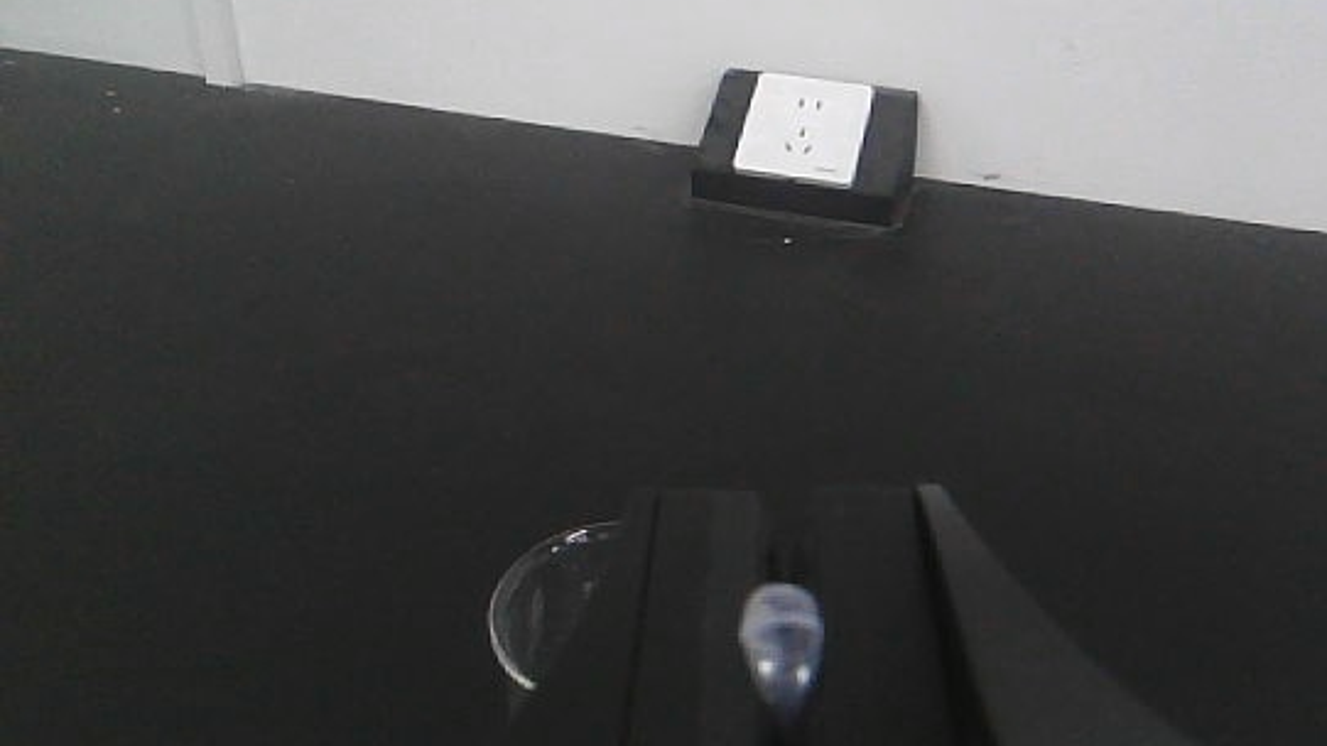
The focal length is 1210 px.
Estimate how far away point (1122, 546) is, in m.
0.555
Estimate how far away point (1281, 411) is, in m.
0.650
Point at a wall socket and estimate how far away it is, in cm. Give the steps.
Location: (803, 128)
Opposite edges: (746, 121), (865, 137)
Apparent span = sqrt((865 - 746)**2 + (137 - 121)**2) = 120 px
Physical span ~ 8.4 cm
Distance from the camera = focal length * physical span / apparent span = 1210 * 8.4 / 120 = 84.7 cm
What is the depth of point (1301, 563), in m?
0.549
